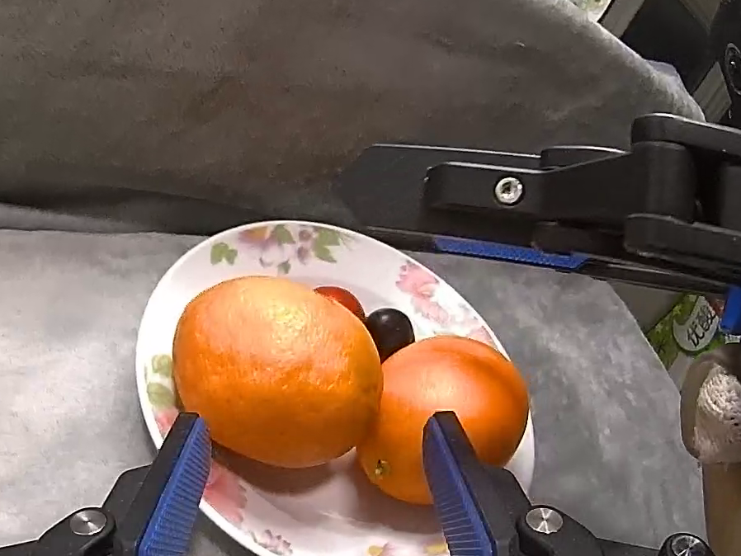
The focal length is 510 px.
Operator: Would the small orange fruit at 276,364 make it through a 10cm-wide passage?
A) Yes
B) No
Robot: A
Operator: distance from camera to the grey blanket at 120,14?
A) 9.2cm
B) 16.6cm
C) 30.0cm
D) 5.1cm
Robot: B
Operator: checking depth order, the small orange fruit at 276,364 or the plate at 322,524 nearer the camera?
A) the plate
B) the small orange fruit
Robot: B
